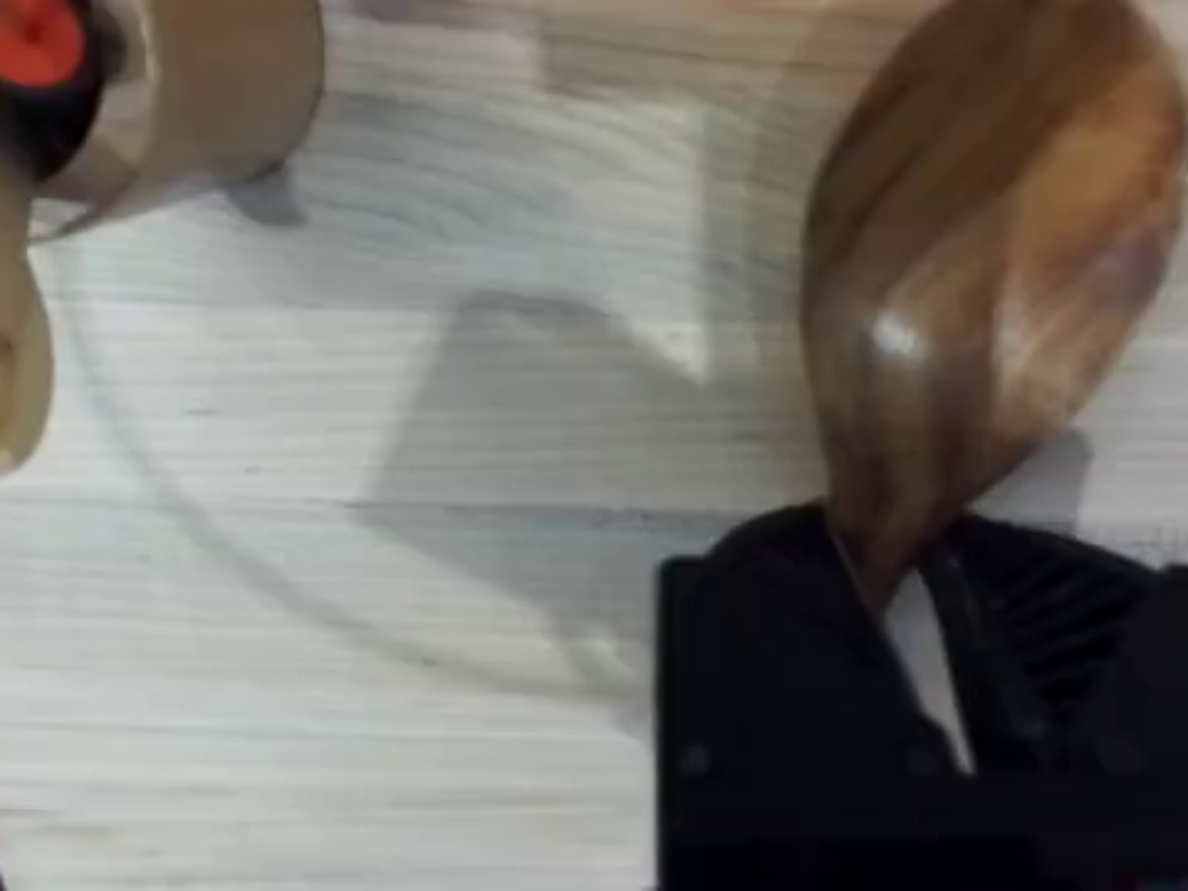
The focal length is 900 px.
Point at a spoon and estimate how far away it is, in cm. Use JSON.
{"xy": [1006, 248], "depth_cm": 16.1}
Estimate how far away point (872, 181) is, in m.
0.163
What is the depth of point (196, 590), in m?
0.222
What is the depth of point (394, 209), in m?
0.182
